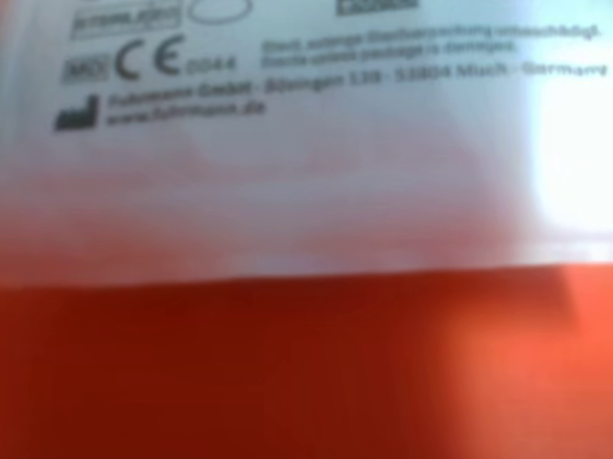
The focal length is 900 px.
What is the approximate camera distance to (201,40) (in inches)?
3.61

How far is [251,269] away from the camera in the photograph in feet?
0.27

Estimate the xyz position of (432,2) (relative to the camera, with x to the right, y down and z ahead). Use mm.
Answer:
(13, -23, 90)

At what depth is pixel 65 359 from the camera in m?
0.10

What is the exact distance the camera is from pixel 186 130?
0.09 meters

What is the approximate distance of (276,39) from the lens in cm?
9.0

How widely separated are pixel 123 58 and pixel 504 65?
0.04 m

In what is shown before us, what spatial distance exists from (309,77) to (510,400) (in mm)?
41

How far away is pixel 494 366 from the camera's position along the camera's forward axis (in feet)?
0.33

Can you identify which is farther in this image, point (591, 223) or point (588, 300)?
point (588, 300)

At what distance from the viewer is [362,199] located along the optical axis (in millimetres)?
82

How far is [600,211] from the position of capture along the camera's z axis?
0.08 meters

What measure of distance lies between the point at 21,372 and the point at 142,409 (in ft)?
0.05

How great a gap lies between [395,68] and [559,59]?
0.050ft

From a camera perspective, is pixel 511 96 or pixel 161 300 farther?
pixel 161 300

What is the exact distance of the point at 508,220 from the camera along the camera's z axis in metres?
0.08

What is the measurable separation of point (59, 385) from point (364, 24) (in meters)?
0.05

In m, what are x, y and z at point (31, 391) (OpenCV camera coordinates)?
(-0.031, 0.018, 0.101)

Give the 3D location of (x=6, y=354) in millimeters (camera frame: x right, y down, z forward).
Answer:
(-34, 14, 104)
